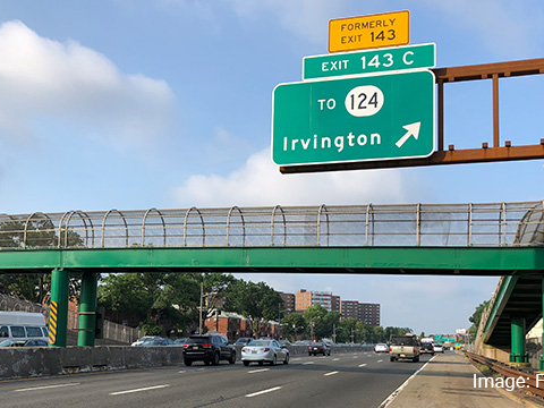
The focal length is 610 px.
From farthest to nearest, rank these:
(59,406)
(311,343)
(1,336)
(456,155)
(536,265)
1. (311,343)
2. (1,336)
3. (536,265)
4. (456,155)
5. (59,406)

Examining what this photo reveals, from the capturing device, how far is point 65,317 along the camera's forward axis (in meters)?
29.5

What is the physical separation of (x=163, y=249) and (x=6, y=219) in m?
8.39

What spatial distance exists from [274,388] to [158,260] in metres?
12.3

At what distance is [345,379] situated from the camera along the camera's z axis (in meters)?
22.9

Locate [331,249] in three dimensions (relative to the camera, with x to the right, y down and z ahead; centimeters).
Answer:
(259, 200, 2643)

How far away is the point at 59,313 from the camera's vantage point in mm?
29156

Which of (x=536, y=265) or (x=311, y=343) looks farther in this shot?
(x=311, y=343)

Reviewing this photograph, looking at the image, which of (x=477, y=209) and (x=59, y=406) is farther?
(x=477, y=209)

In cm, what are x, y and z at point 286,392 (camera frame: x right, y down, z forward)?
(39, 516, 1662)

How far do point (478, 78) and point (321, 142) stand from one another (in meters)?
4.75

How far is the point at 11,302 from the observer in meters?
60.0

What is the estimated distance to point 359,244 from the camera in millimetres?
26258

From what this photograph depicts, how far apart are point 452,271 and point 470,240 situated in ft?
5.29

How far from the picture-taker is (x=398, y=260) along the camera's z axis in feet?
84.4

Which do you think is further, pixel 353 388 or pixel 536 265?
pixel 536 265

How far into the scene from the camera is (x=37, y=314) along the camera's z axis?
38319 mm

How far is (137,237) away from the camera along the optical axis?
28.8 metres

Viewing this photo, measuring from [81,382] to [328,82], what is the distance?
38.3 feet

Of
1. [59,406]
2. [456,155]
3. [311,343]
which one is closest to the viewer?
[59,406]

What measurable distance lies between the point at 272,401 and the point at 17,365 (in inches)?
421

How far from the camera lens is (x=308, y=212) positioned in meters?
27.0

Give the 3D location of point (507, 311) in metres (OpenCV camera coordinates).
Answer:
(14.52, 6.61, 37.32)
